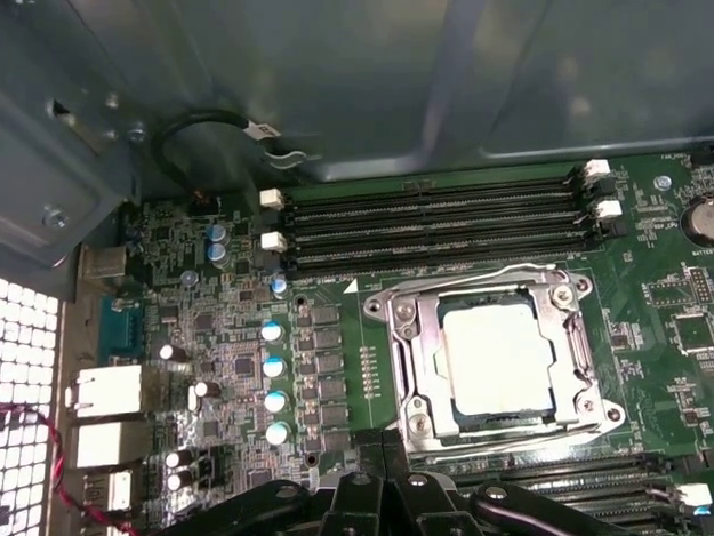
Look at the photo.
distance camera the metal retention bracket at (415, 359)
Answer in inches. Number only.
7.4
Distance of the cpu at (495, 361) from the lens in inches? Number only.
7.3
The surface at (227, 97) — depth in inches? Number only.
6.3
